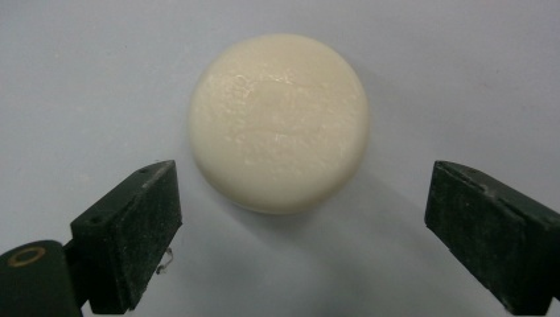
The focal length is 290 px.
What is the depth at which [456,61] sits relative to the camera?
13.0 centimetres

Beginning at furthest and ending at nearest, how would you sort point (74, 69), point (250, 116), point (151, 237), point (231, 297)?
point (74, 69) > point (231, 297) > point (250, 116) > point (151, 237)

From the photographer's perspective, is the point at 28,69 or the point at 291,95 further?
the point at 28,69

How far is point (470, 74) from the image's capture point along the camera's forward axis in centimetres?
12.8

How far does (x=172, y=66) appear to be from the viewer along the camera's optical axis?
142mm

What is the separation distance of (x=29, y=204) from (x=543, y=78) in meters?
0.240

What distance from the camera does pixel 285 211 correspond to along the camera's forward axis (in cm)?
9.5

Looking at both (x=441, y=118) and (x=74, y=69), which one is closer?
(x=441, y=118)

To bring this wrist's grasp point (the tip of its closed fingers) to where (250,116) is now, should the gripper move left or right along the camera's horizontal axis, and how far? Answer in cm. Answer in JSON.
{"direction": "left", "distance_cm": 1.9}

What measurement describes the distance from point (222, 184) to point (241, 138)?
16 millimetres

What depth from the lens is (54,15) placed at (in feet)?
0.506

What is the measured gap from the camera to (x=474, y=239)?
7.2 centimetres

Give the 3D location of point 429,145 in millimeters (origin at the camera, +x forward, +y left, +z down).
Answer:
(123, -65, -5)

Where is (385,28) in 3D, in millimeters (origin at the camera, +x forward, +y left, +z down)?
(136, -50, -62)

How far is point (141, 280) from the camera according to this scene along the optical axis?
0.226 feet

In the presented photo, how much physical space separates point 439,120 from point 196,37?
12.2cm

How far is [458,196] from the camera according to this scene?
7.7 centimetres

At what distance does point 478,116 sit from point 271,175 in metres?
0.098

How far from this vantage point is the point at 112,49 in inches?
5.77

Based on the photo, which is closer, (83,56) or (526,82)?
(526,82)

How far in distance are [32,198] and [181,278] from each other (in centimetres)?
8.2

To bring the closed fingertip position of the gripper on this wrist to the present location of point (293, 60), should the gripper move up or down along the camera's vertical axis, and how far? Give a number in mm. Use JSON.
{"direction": "up", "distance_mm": 41}

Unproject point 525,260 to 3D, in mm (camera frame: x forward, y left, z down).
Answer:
(60, -52, 22)

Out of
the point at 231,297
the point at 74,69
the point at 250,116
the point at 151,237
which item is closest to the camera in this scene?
the point at 151,237

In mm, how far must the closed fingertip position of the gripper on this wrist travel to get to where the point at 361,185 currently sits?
28

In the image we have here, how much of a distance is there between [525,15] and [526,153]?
0.066 meters

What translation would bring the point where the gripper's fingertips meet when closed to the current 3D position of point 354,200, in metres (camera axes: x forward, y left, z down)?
(0.009, -0.023, 0.011)
